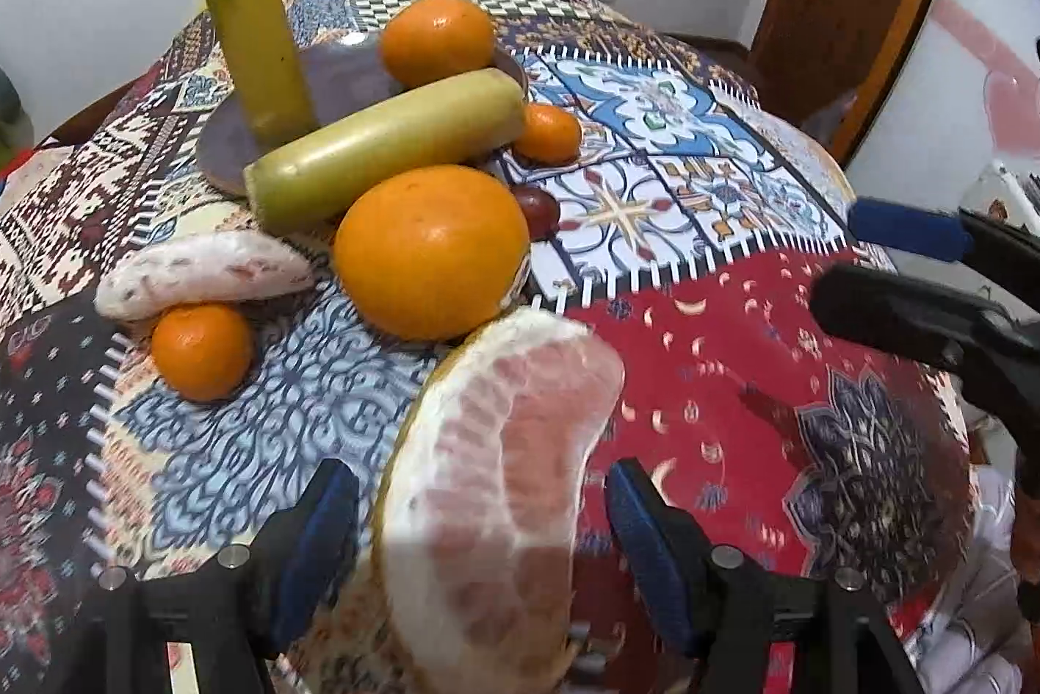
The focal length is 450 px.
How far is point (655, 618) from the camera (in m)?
0.07
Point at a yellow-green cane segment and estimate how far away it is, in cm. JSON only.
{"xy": [386, 149], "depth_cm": 14.4}
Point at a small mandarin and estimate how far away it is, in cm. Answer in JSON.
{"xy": [202, 350], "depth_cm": 12.5}
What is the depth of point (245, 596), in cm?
6.3
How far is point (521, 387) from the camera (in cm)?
12.1
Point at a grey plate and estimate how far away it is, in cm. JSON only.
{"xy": [335, 76], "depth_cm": 24.8}
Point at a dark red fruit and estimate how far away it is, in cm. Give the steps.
Location: (539, 209)
Edge pixels: (530, 185), (551, 236)
Size in the image = √((551 - 530)² + (236 - 185)²) = 55 px
True size ≈ 2.2 cm
Depth = focal length × true size / size in the image = 450 × 2.2 / 55 = 18.0 cm
